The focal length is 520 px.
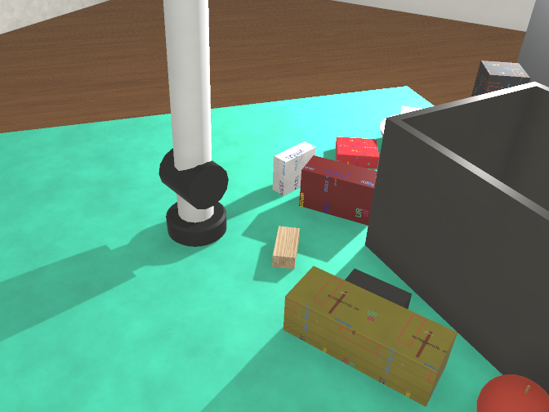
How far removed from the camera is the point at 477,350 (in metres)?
0.65

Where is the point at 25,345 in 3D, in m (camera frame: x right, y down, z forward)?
(-0.304, 0.171, 0.642)

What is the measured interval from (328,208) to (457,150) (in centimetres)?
22.6

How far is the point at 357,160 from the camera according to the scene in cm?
99.8

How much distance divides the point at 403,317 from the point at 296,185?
0.38 meters

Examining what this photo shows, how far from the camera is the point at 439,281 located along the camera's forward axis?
2.235 ft

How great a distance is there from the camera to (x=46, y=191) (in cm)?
91.1

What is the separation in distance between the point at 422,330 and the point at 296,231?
10.64 inches

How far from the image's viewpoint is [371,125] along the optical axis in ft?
3.80

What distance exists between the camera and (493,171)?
86.4 cm

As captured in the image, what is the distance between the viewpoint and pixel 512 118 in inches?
31.93

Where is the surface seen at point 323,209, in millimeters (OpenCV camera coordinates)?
(83, 6, 879)

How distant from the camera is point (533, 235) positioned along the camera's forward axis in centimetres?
53.0

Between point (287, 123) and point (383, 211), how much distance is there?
0.47 metres

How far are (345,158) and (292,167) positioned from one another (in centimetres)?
14.4

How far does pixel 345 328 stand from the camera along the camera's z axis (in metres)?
0.60

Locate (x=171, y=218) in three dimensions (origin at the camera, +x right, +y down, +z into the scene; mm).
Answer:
(-158, 19, 801)

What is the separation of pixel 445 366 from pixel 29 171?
2.566ft
